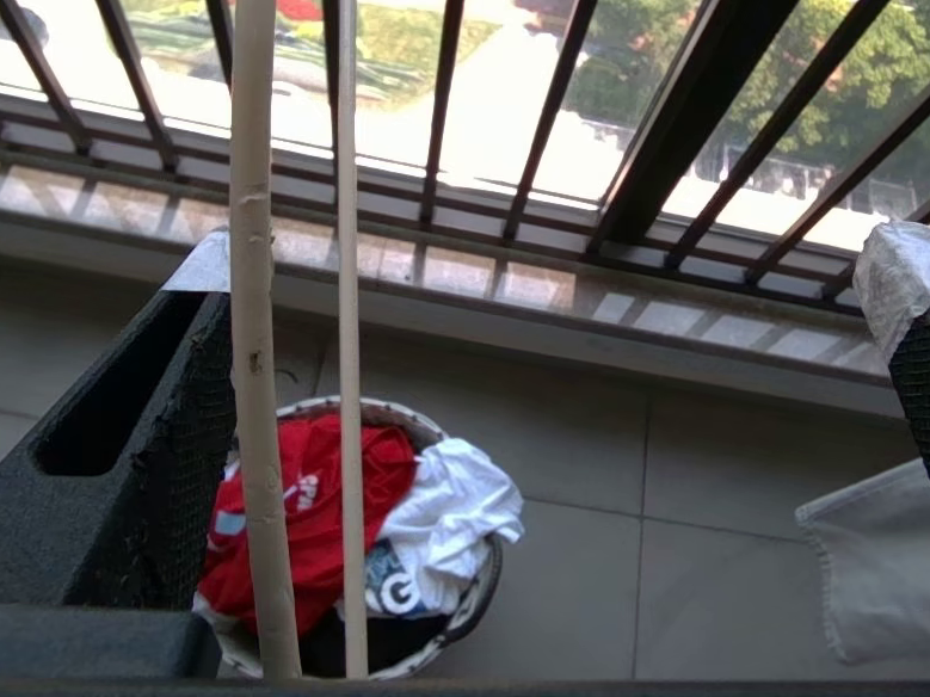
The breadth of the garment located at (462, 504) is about 13 cm.
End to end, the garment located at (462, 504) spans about 20 cm.
